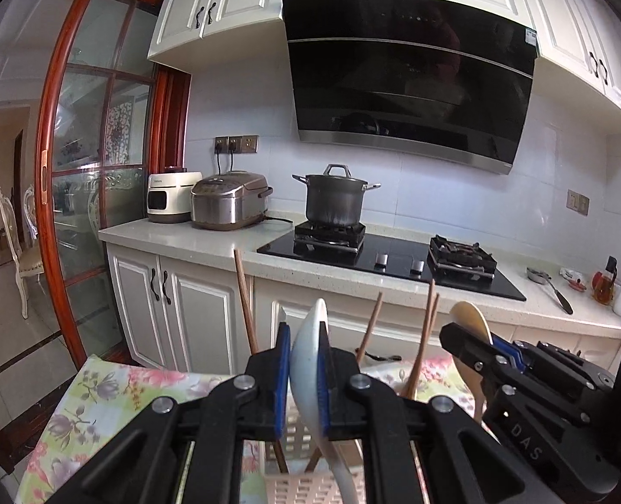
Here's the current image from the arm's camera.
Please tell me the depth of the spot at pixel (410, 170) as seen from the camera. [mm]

1055 millimetres

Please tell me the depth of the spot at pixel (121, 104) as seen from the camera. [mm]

960 millimetres

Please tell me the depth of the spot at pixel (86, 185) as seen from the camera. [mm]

907 millimetres

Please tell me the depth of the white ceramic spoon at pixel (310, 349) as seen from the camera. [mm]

101 millimetres

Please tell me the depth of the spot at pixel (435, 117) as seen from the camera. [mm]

826 millimetres

